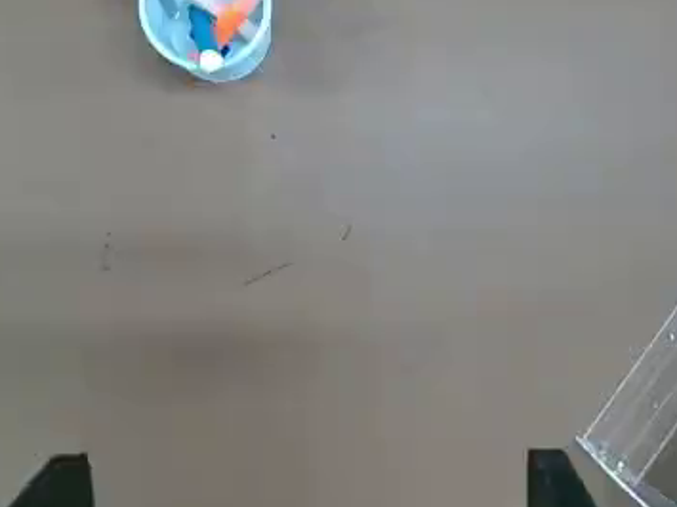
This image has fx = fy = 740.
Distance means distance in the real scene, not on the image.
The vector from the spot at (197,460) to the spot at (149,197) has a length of 0.221 m.
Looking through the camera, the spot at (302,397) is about 0.625 m away.
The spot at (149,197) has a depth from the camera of 0.603 m.
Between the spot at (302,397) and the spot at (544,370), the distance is 0.205 m.
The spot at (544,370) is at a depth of 0.627 m.
